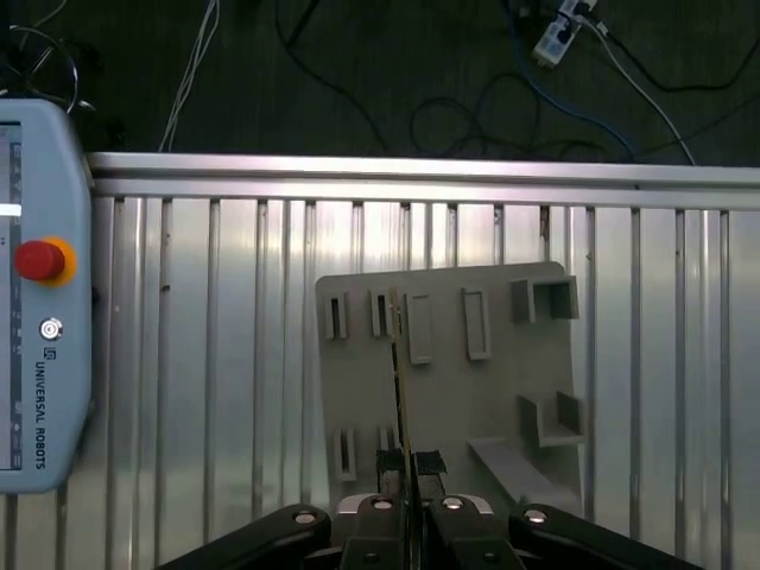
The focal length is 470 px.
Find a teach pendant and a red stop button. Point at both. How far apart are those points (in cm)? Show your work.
Teach pendant: pixel (37, 309), depth ≈ 34.5 cm
Red stop button: pixel (39, 258), depth ≈ 32.7 cm
Offset across the image ≈ 4.0 cm
Depth offset = 34.5 - 32.7 = 1.8 cm
Distance = √(offset across the image² + depth offset²) = √(4.0² + 1.8²) = 4.4 cm
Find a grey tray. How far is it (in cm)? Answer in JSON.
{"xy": [475, 391], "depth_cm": 38.6}
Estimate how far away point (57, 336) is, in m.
0.345
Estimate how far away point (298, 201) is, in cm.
39.5
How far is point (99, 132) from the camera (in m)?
1.220
